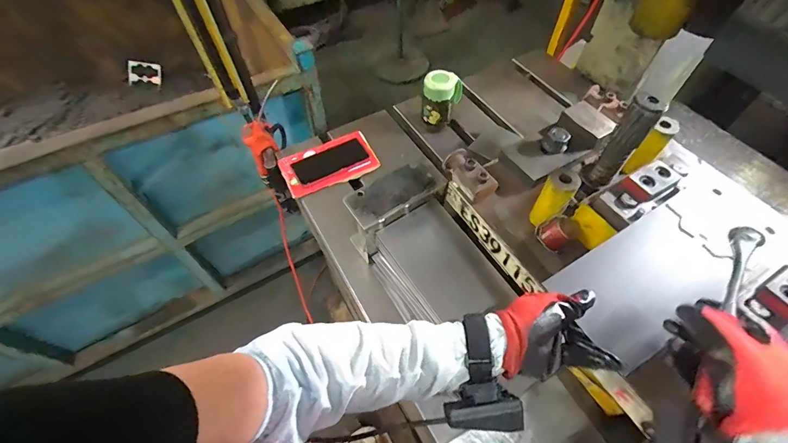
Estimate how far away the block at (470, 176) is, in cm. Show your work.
Edge pixels: (450, 152), (488, 195)
Real size: about 9.1 cm
Size in the image = sqrt((488 - 450)^2 + (195 - 152)^2) = 57 px
Focal length: about 370 px
Distance from the camera = focal length * real size / size in the image = 370 * 9.1 / 57 = 59.1 cm
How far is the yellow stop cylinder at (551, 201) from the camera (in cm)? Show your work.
Edge pixels: (571, 171), (534, 226)
Real size: about 9.3 cm
Size in the image = sqrt((571 - 534)^2 + (226 - 171)^2) = 66 px
Distance from the camera = focal length * real size / size in the image = 370 * 9.3 / 66 = 52.1 cm
